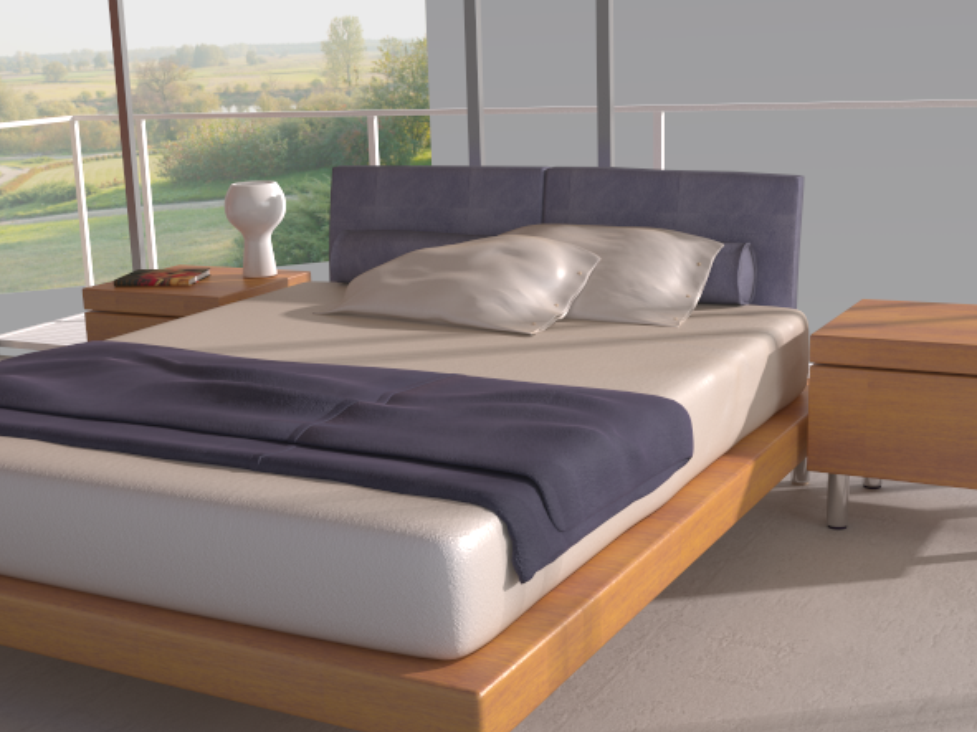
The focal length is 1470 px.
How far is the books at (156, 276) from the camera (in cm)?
539.8
